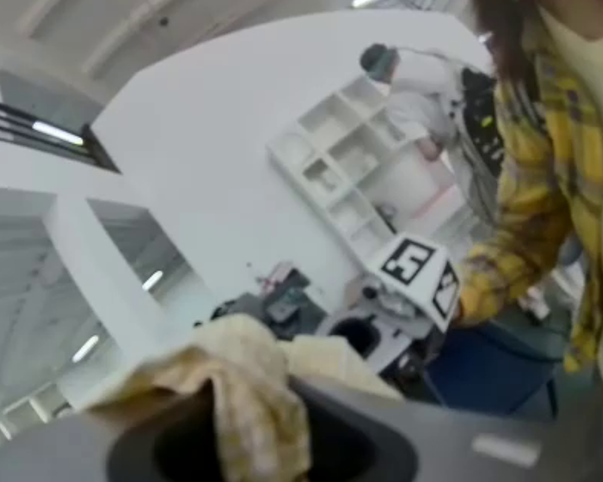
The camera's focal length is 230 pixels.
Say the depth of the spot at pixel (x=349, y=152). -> 184 centimetres
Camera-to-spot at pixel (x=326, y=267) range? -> 189 centimetres
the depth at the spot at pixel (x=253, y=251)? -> 187 centimetres
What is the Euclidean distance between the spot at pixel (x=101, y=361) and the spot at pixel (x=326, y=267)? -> 564 centimetres
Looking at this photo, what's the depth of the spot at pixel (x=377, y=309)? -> 25 centimetres
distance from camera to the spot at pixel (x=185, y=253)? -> 187 centimetres
